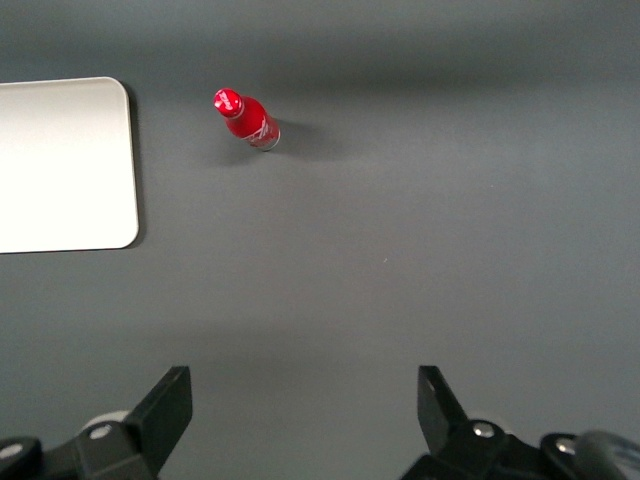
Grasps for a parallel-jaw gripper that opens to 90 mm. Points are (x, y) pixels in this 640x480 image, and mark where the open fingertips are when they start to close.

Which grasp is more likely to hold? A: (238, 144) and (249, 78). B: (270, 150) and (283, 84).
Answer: A

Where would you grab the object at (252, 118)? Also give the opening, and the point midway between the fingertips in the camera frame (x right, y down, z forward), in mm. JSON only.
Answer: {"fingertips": [[232, 144], [244, 77]], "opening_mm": 77, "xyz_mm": [-97, -148, 437]}

